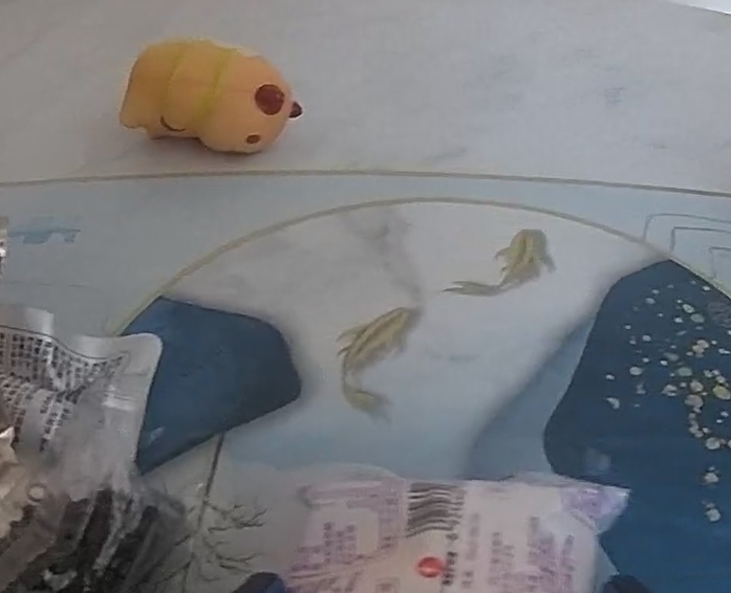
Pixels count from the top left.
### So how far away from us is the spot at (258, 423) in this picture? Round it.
0.23 metres

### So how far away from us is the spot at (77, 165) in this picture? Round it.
0.35 metres

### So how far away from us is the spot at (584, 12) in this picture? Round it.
0.51 metres

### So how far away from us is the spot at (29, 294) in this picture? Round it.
0.28 metres

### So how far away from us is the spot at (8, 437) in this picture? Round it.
0.19 metres

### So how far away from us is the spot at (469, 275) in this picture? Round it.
0.28 metres

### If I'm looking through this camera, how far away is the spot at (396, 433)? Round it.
0.22 metres

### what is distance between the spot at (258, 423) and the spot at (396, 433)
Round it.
0.04 metres

